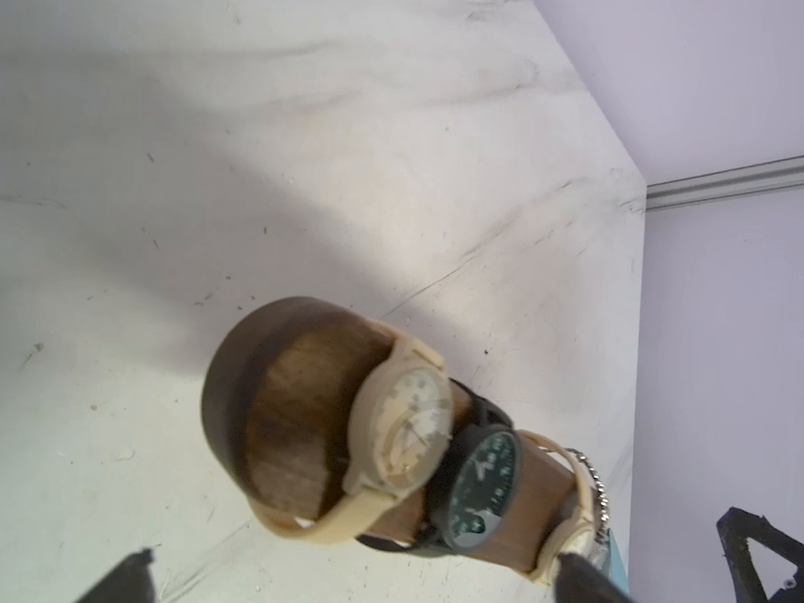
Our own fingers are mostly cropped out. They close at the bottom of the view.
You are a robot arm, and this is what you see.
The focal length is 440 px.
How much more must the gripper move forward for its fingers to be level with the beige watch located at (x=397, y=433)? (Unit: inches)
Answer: 0.8 in
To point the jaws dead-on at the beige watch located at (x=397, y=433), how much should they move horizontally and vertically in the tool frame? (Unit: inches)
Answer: right 0.4 in / up 0.8 in
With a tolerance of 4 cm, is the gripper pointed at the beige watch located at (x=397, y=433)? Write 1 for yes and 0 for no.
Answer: 1
